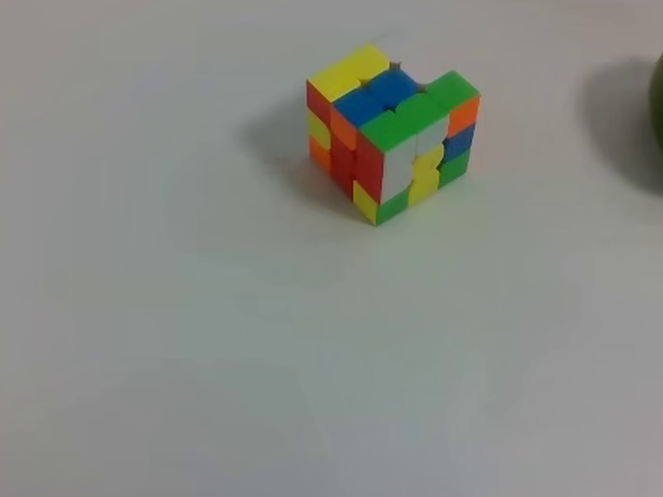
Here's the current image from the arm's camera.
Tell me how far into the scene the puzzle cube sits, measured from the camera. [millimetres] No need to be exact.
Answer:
306
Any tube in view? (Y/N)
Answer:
N
